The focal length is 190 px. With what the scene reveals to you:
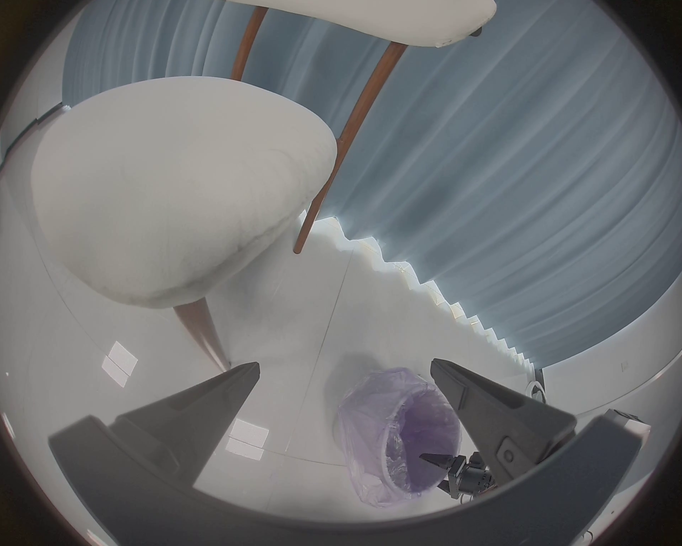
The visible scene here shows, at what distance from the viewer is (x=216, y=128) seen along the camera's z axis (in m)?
0.107

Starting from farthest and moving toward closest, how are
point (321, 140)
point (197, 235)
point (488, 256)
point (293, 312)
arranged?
1. point (488, 256)
2. point (293, 312)
3. point (321, 140)
4. point (197, 235)

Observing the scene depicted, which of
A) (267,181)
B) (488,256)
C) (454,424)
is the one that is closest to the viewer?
(267,181)

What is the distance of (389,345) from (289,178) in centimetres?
62.9

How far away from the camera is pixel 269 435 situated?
331 mm

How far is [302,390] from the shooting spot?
0.424 meters

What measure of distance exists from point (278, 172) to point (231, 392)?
5.05 inches

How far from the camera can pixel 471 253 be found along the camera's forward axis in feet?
2.039

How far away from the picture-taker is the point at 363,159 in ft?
1.742

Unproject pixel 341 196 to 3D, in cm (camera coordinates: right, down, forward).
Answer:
(0.1, -28.0, 64.7)

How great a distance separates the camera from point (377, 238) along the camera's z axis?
76.6 centimetres

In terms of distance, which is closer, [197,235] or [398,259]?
[197,235]

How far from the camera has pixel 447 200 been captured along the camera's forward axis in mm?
517

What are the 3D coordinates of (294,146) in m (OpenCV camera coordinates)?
(-0.039, -0.108, 0.137)

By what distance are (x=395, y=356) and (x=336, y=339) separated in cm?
23.7

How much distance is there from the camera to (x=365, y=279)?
0.719m

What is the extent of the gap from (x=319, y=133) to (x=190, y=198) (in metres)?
0.185

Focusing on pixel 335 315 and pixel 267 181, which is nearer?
pixel 267 181

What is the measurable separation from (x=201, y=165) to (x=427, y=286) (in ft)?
3.170

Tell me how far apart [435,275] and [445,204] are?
1.087 ft

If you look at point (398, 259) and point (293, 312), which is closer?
point (293, 312)

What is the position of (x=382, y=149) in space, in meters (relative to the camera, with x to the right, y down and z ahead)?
(0.126, -0.382, 0.499)

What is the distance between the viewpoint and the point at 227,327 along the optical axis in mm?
419
